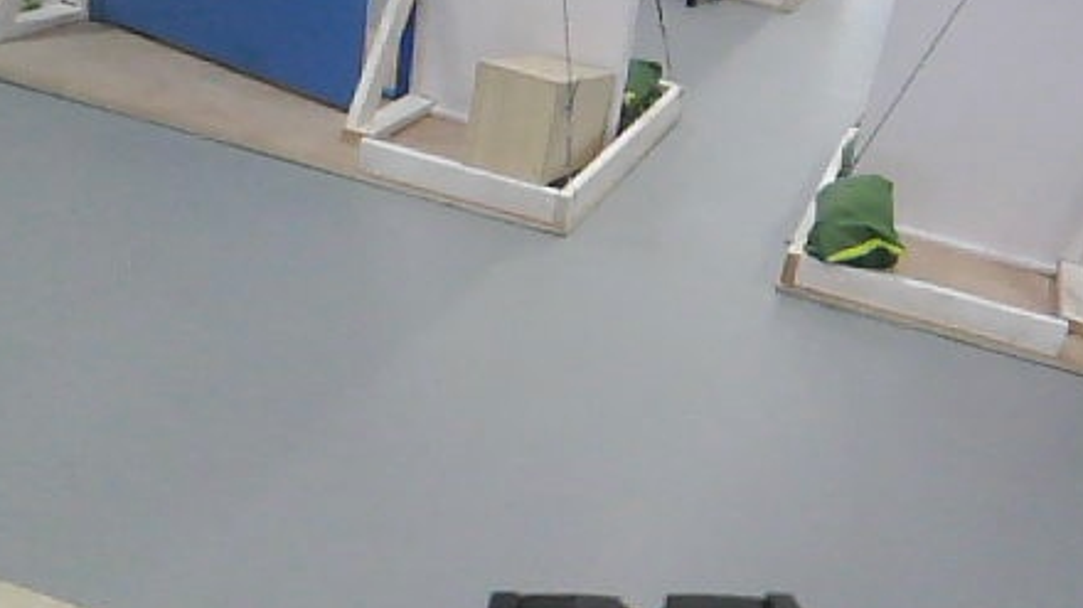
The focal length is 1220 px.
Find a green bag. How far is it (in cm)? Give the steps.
Pixel: (852, 227)
Edge pixels: (815, 213), (891, 224)
Size in the image = √((891 - 815)² + (224 - 213)²) = 77 px
Physical size ≈ 16.9 cm
Depth = focal length × physical size / size in the image = 1220 × 16.9 / 77 = 267.8 cm
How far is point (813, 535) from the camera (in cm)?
189.4
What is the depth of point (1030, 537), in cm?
198.6
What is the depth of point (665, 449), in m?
2.043
